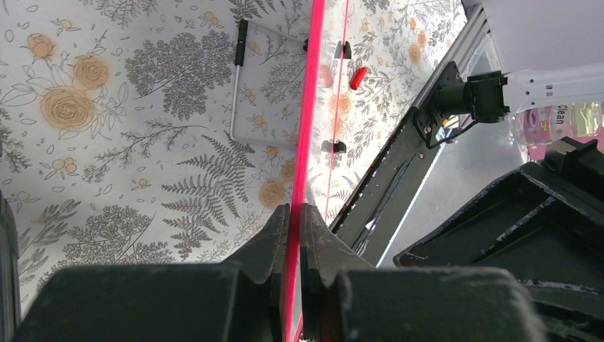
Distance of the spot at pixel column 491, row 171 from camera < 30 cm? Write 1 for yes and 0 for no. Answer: 0
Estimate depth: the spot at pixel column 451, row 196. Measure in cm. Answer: Somewhere near 69.7 cm.
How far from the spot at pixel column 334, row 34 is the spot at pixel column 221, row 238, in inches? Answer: Estimated: 13.4 in.
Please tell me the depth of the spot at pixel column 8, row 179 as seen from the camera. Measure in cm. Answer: Its depth is about 25.8 cm.
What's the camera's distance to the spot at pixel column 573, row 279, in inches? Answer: Approximately 5.0 in.
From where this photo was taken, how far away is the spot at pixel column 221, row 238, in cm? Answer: Depth: 37.3 cm.
